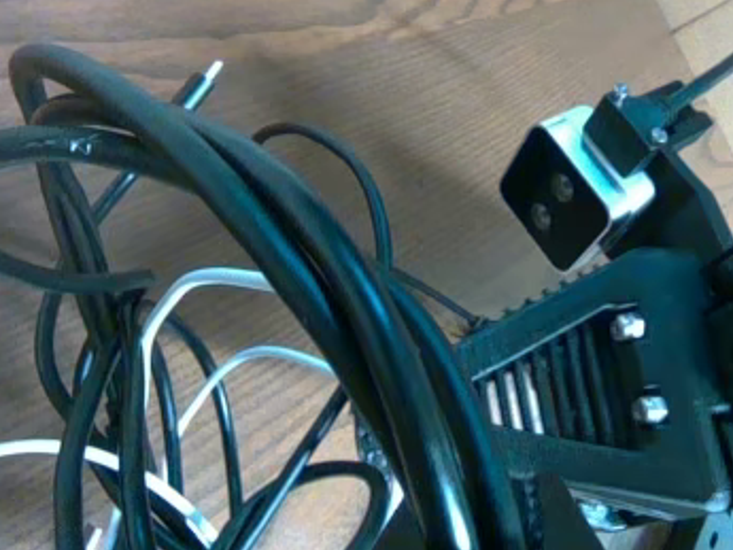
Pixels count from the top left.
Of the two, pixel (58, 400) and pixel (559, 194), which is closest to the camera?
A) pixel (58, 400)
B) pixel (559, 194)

B) pixel (559, 194)

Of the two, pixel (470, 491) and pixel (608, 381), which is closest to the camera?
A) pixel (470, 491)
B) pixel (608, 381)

A) pixel (470, 491)

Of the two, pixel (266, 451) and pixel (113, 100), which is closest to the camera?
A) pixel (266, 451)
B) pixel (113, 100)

B) pixel (113, 100)

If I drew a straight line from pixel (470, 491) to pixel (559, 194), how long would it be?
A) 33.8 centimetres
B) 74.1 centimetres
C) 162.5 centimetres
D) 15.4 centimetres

D) 15.4 centimetres

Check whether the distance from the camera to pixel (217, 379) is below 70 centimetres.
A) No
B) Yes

B) Yes

